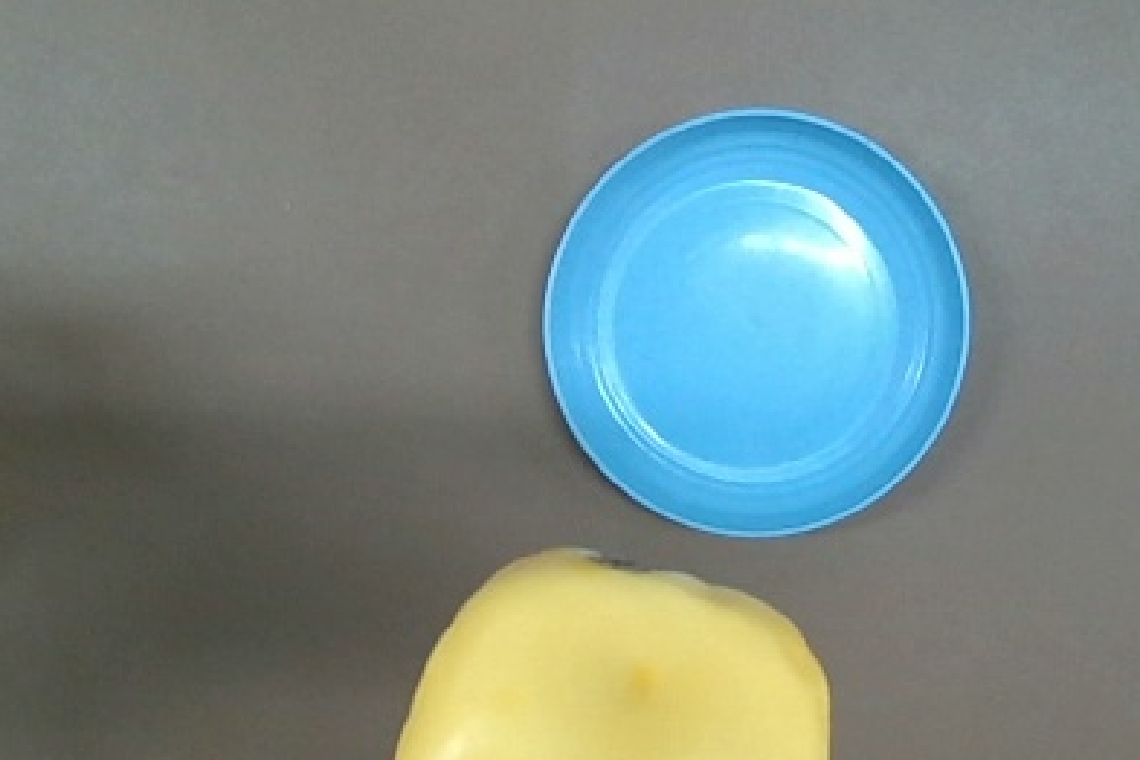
<question>Quick one: depth of the plate seen at (755, 285)?</question>
<answer>535mm.</answer>
<question>The plate seen at (755, 285): how wide?</question>
<answer>196mm.</answer>
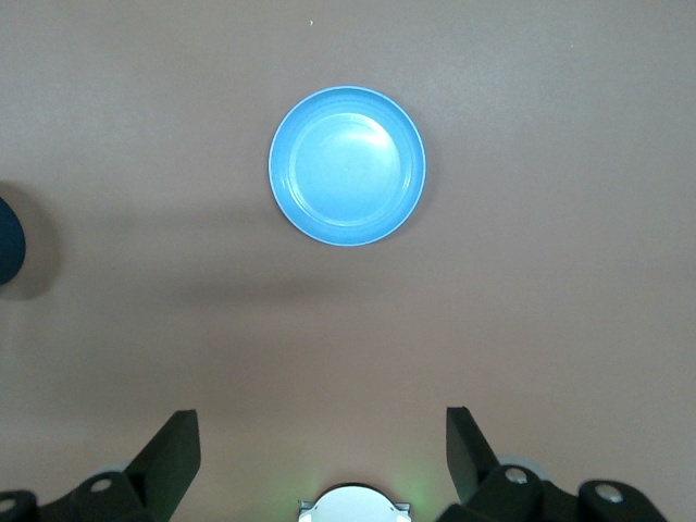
<question>Quick one: depth of the plate seen at (346, 160)?</question>
<answer>543mm.</answer>
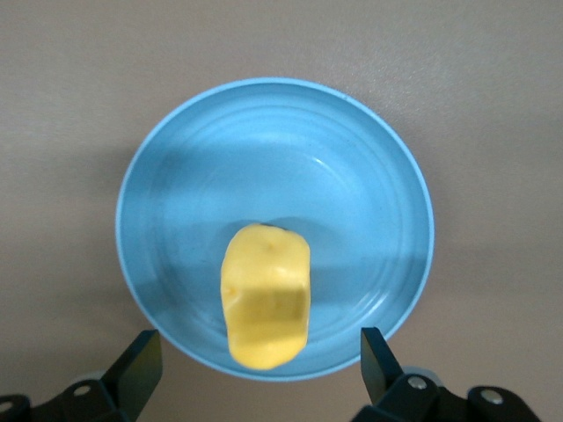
<question>Quick one: depth of the plate seen at (284, 153)?</question>
<answer>216mm.</answer>
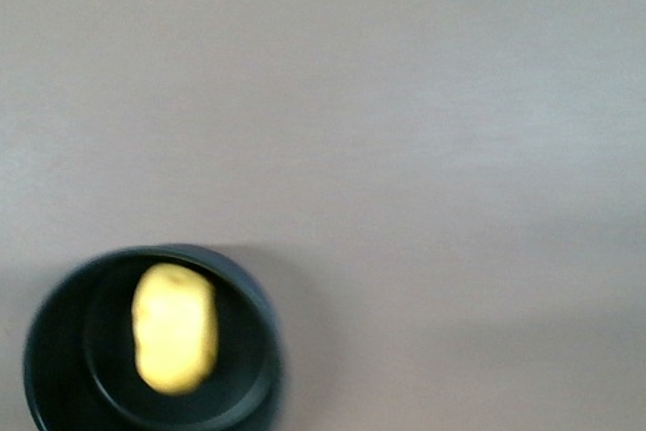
<question>Quick one: depth of the potato seen at (171, 305)?</question>
<answer>386mm.</answer>
